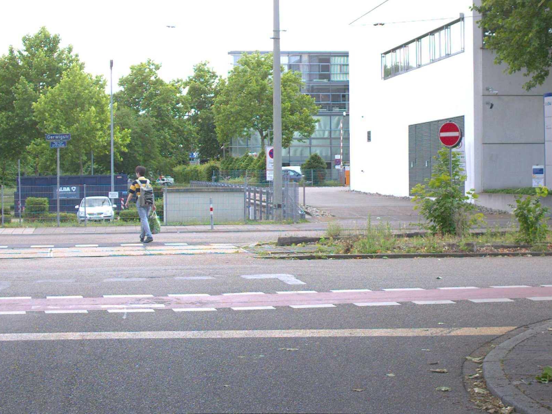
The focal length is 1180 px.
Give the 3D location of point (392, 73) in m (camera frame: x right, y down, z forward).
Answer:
(5.98, -6.78, 60.63)

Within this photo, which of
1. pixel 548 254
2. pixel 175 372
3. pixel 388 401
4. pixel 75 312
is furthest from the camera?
pixel 548 254

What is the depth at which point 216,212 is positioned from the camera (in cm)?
4259

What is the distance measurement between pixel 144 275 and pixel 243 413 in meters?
10.2

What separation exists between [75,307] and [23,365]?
422 centimetres

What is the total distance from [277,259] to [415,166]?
3543 centimetres

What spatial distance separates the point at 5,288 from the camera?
1583 cm

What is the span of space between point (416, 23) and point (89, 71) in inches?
1085

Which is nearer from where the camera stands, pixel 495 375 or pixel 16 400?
pixel 16 400

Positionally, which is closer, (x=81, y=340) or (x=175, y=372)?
(x=175, y=372)

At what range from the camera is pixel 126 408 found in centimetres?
769

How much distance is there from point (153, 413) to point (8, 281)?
393 inches

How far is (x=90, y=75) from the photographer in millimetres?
76267

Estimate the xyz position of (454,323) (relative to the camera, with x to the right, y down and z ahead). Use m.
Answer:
(1.87, 1.21, 12.45)

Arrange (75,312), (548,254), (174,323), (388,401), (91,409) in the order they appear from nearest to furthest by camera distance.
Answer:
(91,409)
(388,401)
(174,323)
(75,312)
(548,254)

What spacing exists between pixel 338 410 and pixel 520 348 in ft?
10.8

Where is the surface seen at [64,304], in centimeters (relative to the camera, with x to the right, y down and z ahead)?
(-251, 115, 1400)

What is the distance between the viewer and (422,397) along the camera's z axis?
8.39 m

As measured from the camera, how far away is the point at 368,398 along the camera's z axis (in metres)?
8.36

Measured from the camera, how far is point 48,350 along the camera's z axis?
405 inches

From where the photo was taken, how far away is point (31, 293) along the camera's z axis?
15180mm

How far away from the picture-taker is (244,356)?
32.9ft

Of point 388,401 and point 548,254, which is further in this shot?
point 548,254
